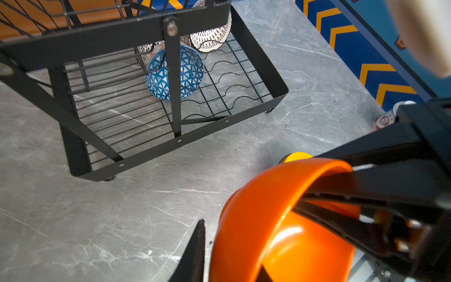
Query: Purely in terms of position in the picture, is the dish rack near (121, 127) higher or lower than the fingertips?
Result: higher
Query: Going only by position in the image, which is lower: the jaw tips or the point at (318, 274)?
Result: the point at (318, 274)
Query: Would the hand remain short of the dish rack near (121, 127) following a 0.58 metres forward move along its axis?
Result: nope
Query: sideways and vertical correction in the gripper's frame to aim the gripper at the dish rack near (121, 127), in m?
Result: 0.203 metres to the left, then 0.039 metres down
